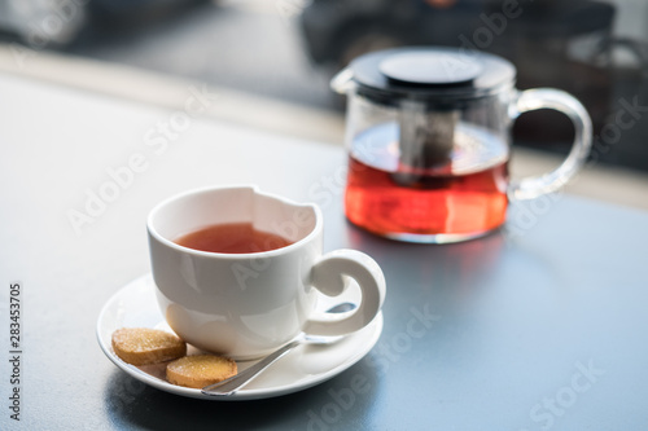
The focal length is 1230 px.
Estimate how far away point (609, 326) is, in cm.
75.6
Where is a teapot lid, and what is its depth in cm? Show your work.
Position in the image: (430, 74)
Edges: (351, 74), (515, 73)
Size in pixels = √((515 − 351)² + (74 − 73)²) = 164 px
Real size ≈ 11.0 cm
Distance from the camera = focal length × real size / size in pixels = 1230 × 11.0 / 164 = 82.5 cm
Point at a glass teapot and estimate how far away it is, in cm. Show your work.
Position in the image: (441, 141)
Edges: (347, 146), (591, 133)
Size in pixels = √((591 − 347)² + (146 − 133)²) = 244 px
Real size ≈ 16.7 cm
Distance from the camera = focal length × real size / size in pixels = 1230 × 16.7 / 244 = 84.2 cm
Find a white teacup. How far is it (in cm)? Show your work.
Position in the image: (254, 280)
Edges: (150, 254), (384, 298)
Size in pixels = √((384 − 150)² + (298 − 254)²) = 238 px
Real size ≈ 13.3 cm
Distance from the camera = focal length × real size / size in pixels = 1230 × 13.3 / 238 = 68.7 cm
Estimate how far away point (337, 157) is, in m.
0.994
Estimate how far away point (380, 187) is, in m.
0.842
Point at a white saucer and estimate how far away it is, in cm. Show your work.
Position in the image: (266, 383)
Edges: (97, 326), (362, 357)
Size in pixels = √((362 − 97)² + (357 − 326)²) = 267 px
Real size ≈ 15.2 cm
Distance from the camera = focal length × real size / size in pixels = 1230 × 15.2 / 267 = 70.0 cm
